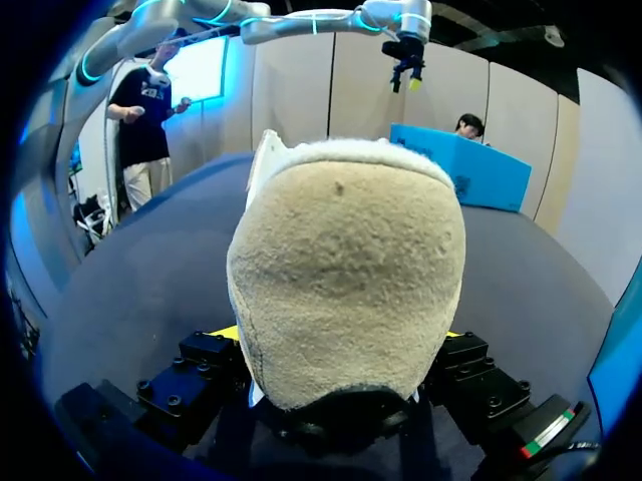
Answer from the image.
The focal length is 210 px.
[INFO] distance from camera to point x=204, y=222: 10 inches
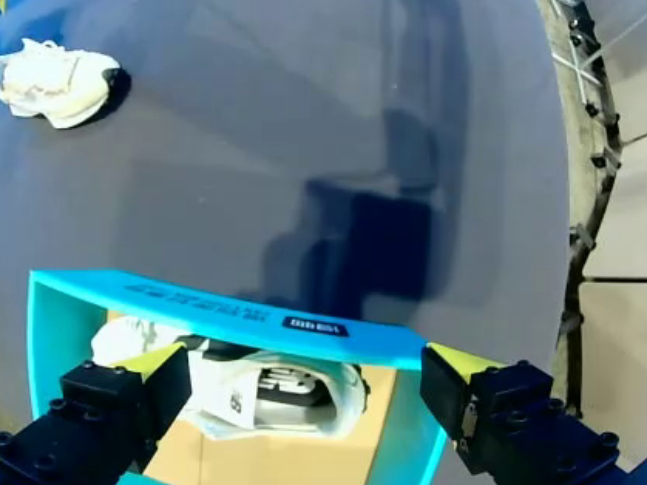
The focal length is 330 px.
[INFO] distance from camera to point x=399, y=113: 15 inches
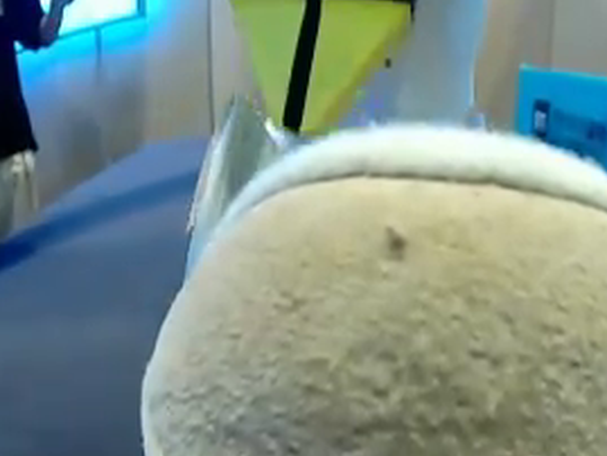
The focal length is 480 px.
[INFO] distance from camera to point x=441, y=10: 4 inches
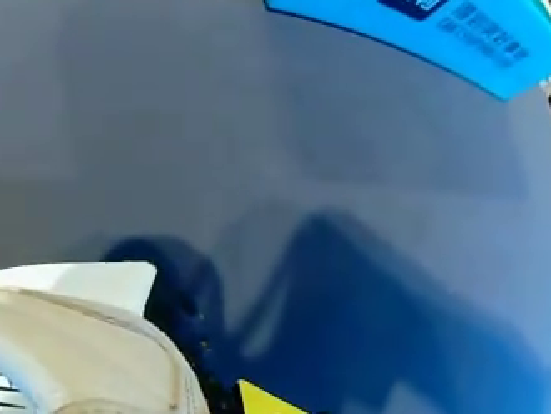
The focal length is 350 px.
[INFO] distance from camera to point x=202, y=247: 7 inches
